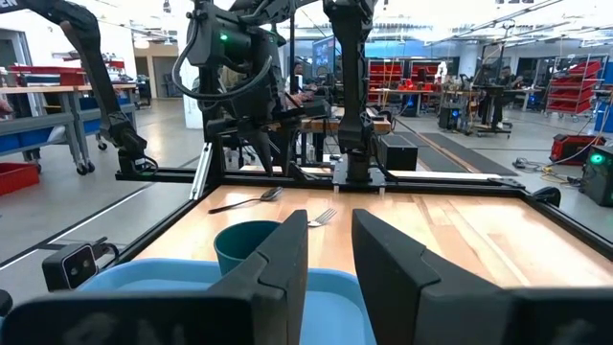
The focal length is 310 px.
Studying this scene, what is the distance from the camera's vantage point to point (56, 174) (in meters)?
3.313

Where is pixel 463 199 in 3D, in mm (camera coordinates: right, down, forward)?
(349, 64, 685)

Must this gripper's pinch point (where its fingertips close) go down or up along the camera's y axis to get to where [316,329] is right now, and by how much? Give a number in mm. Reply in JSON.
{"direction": "down", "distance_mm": 150}

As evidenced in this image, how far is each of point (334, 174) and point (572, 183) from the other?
10.506 feet

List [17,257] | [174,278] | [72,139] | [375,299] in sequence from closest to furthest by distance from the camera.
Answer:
[375,299] → [174,278] → [17,257] → [72,139]

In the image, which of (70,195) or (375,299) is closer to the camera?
(375,299)

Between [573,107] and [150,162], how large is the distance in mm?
5497

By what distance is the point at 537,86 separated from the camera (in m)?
4.615

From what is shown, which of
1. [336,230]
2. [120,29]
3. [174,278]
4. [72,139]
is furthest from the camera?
[120,29]

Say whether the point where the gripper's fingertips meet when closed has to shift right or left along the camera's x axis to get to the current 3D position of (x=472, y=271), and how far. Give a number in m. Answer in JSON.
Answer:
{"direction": "right", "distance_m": 0.223}

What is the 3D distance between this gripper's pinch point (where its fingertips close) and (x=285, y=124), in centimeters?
37.0

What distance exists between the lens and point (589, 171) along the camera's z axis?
262.4 centimetres

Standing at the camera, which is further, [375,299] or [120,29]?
[120,29]

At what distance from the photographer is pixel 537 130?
196.81 inches

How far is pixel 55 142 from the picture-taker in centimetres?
304.2

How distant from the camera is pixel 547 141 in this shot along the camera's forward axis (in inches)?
167.69

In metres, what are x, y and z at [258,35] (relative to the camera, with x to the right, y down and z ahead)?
(-0.066, -0.188, 0.432)

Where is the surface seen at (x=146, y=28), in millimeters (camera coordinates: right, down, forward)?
(-2376, -2124, 4597)

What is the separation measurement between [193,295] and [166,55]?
18.312 feet

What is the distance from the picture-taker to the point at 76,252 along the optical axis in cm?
37.5

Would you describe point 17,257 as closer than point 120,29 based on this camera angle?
Yes

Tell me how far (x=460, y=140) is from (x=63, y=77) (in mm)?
4758

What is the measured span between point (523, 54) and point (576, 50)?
704 millimetres

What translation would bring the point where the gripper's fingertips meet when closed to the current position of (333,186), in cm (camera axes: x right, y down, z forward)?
(5.7, 1.8, 63.4)

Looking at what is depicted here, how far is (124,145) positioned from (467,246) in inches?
31.42

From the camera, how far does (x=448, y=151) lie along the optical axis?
12.259 ft

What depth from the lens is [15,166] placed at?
289.1 cm
